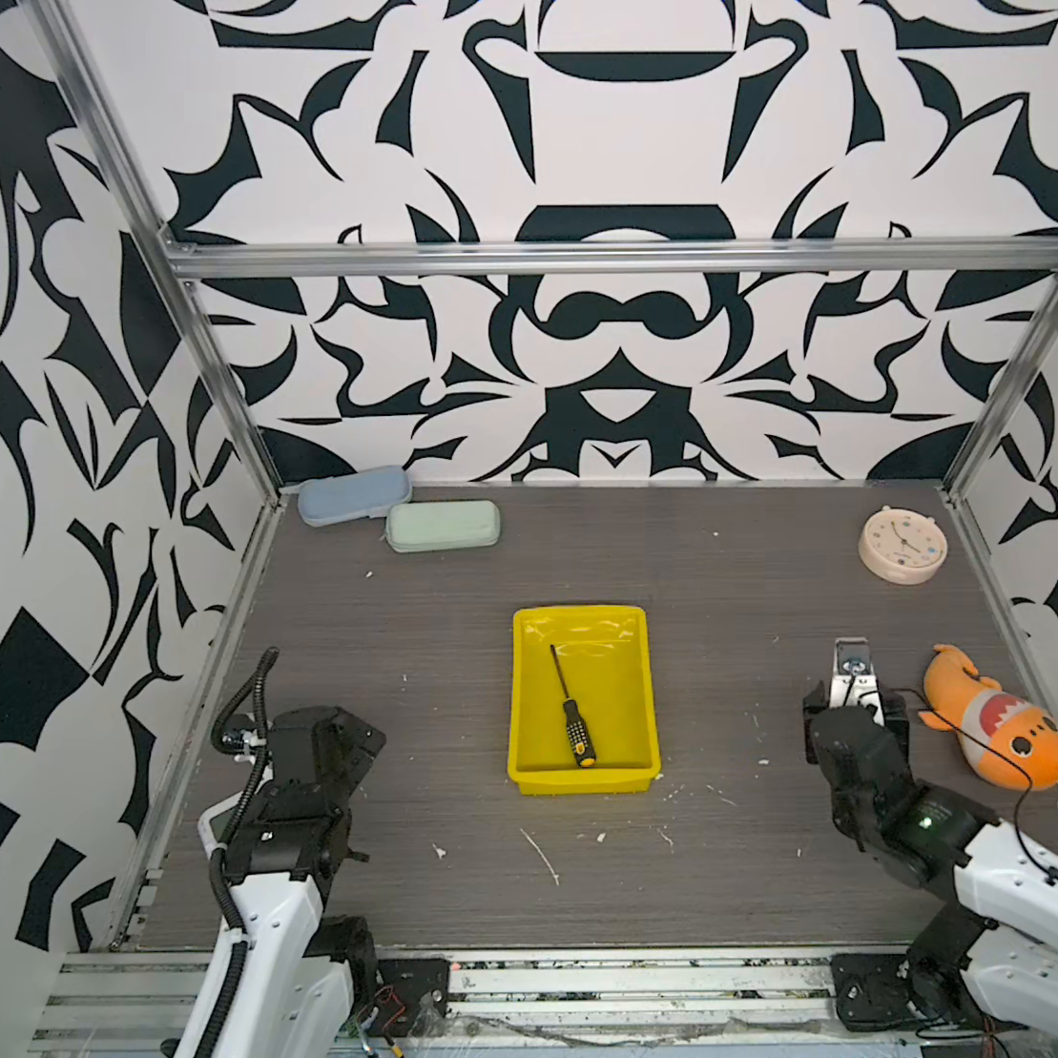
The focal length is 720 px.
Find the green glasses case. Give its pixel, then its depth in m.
(456, 524), 1.145 m
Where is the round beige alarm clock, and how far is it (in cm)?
(898, 546), 112.4 cm
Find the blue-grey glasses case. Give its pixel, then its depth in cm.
(321, 501), 118.3 cm
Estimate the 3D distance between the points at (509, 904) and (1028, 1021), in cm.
50.4
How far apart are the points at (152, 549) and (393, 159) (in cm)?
58.4
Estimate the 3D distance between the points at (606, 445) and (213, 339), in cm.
61.4
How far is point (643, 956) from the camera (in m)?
0.79
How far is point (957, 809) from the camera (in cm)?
60.6
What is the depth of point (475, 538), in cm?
113.9
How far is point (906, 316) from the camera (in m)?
1.04
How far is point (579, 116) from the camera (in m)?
0.84
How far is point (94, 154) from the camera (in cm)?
83.3
